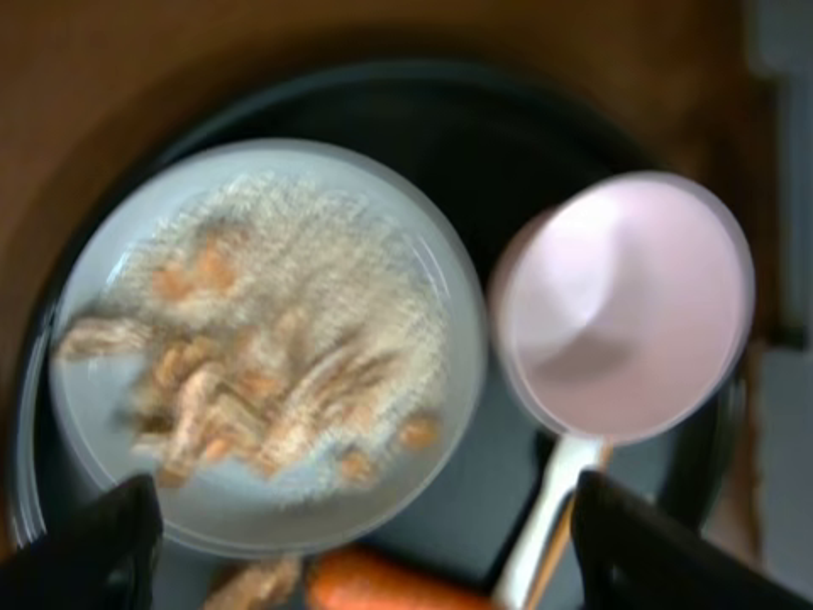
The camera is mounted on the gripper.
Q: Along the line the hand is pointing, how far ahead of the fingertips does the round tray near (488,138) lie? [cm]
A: 20.4cm
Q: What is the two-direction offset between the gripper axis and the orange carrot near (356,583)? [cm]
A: left: 0.6cm and down: 16.2cm
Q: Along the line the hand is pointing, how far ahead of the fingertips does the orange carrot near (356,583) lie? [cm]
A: 10.6cm
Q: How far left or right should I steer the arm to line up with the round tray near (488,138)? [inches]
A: right: 2.3in
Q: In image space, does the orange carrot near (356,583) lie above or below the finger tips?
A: below
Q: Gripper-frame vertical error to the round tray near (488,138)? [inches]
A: up: 1.1in
